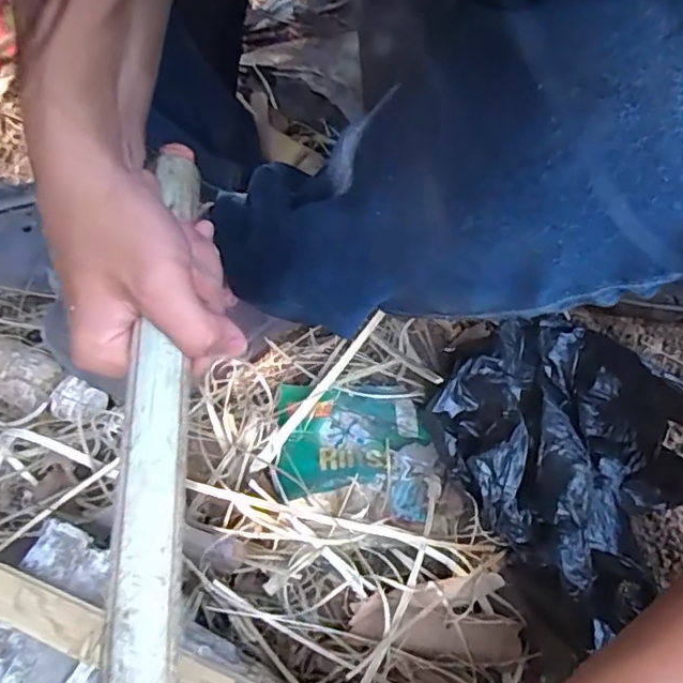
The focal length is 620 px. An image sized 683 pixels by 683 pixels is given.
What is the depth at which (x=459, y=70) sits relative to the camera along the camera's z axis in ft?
0.683

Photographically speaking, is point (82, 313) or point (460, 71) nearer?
point (460, 71)

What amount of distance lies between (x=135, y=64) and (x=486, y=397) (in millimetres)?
277

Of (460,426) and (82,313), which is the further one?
(460,426)

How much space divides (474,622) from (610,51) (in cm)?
30.8

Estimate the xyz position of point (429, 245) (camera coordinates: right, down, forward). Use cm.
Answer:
(3.4, -3.6, 23.6)

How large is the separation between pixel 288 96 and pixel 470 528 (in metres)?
0.560

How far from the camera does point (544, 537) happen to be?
0.348m

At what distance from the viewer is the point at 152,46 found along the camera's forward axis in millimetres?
320

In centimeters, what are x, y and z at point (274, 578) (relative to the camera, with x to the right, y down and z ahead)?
(-4.0, 14.8, 38.8)

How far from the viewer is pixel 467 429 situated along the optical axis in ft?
1.338

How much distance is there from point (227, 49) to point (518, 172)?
1.545ft

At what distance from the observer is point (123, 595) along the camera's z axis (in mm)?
215

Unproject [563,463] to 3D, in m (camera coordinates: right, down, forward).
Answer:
(0.135, 0.074, 0.366)

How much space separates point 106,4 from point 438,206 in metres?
0.201

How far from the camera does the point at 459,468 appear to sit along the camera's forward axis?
0.400 metres

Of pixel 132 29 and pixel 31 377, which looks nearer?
pixel 132 29

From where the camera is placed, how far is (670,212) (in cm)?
17.8

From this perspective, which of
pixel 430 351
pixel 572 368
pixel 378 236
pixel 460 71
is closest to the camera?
pixel 460 71

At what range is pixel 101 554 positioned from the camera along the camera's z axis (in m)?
0.348

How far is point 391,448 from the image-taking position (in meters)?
0.448

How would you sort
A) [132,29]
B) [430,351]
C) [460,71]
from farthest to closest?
[430,351] > [132,29] > [460,71]

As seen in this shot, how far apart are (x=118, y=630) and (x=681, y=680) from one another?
8.16 inches
